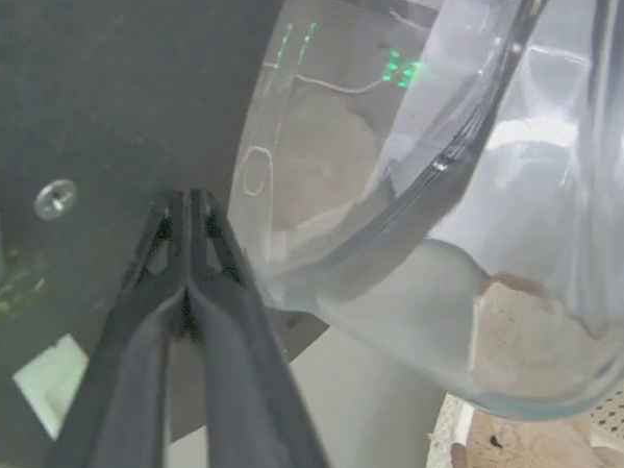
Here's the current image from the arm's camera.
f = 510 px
The photo places pixel (x=469, y=444) at a depth of fifty-one centimetres.
The z-distance from the camera to pixel (x=404, y=429) is sixty centimetres.
The z-distance from the camera to pixel (x=443, y=447) is fifty-one centimetres.
A string stretched from pixel (x=404, y=429) to pixel (x=400, y=394) would measure four centimetres.
The depth at pixel (x=508, y=451) is fifty centimetres.
Judging by eye, pixel (x=360, y=412) is sixty centimetres from the camera.
Straight-line distance, pixel (x=443, y=447) to pixel (x=508, y=451): five centimetres.
Between pixel (x=469, y=444) and pixel (x=360, y=412), the distance is thirteen centimetres.
